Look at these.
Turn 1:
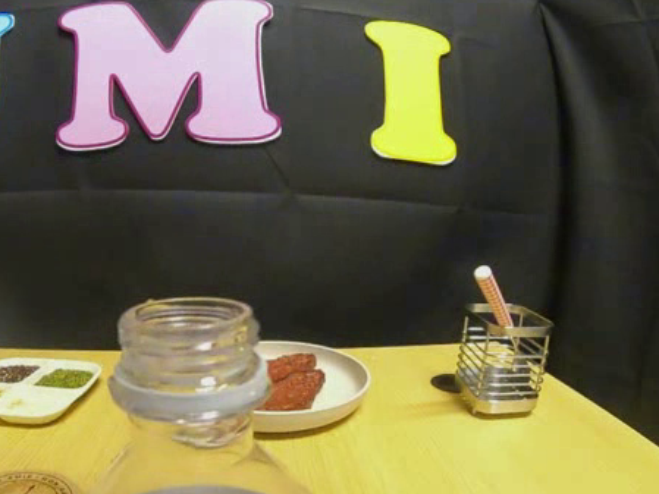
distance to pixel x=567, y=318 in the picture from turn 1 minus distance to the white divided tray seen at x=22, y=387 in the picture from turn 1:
47.3 centimetres
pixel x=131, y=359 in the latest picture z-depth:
9.1 centimetres
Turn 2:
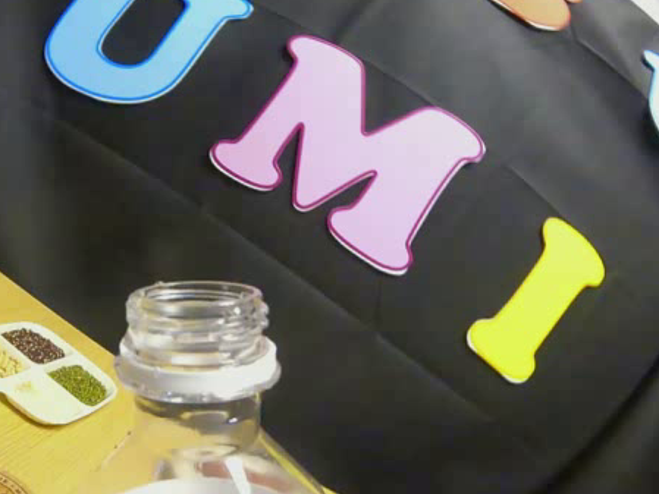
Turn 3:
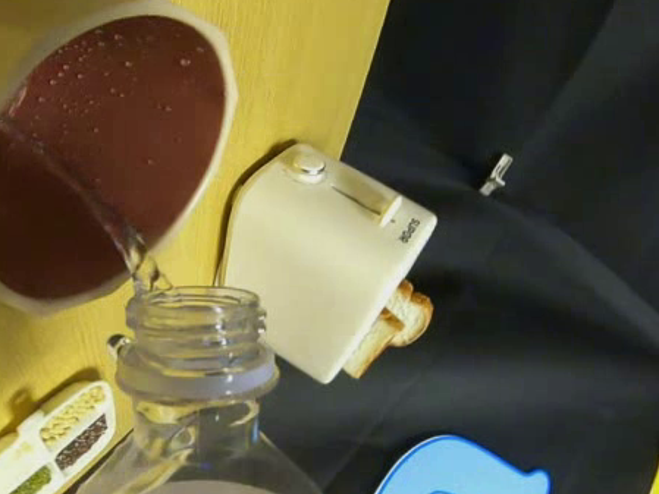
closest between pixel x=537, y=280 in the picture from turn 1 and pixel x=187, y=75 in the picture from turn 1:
pixel x=187, y=75 in the picture from turn 1
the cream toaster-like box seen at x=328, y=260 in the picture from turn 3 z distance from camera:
39.2 centimetres
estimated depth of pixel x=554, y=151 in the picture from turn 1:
85.6 centimetres
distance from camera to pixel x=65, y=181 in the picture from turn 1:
64.5 centimetres
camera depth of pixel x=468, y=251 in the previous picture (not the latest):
73.9 centimetres
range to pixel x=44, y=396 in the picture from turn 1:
37.0 centimetres
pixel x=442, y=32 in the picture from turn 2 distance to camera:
74.9 centimetres
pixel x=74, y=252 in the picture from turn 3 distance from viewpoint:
11.0 centimetres
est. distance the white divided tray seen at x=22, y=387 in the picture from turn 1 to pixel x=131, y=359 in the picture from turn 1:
40.6 centimetres
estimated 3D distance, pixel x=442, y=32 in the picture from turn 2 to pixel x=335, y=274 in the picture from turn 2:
51.9 centimetres
